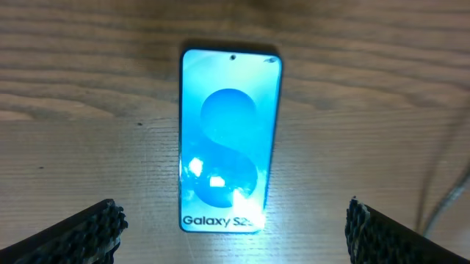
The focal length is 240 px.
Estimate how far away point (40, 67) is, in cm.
16.9
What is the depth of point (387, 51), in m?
0.186
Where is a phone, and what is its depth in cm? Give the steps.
Position in the image: (229, 79)
Opposite edges: (179, 139), (272, 142)
Size in the image = √((272 - 179)² + (142 - 139)²) = 93 px
True size ≈ 7.3 cm
Depth = focal length · true size / size in the image = 240 · 7.3 / 93 = 18.8 cm
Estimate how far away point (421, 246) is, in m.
0.064
